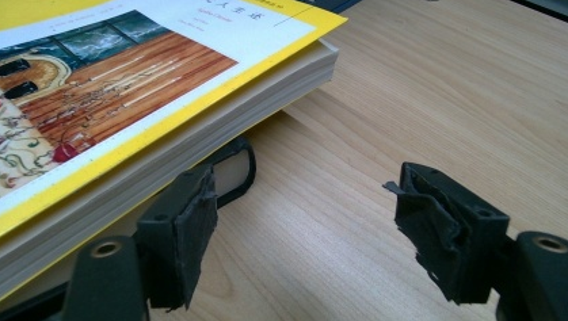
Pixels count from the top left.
**Is it the point at (561, 114) or the yellow book near (152, 87) that's closer to the camera?
A. the point at (561, 114) B. the yellow book near (152, 87)**
B

**Which of the point at (248, 86) and the point at (140, 270) is at the greater distance from the camera?
A. the point at (248, 86) B. the point at (140, 270)**
A

**what is distance of the point at (350, 234) to the camera
A. 38.0cm B. 15.6cm C. 24.3cm**
B

**What depth does the camera see the point at (484, 56) at?
A. 28.4cm B. 18.2cm C. 44.4cm D. 11.7cm**
A

**What's farther from the viewpoint: the point at (214, 301) or the point at (202, 26)?
A. the point at (202, 26) B. the point at (214, 301)**
A

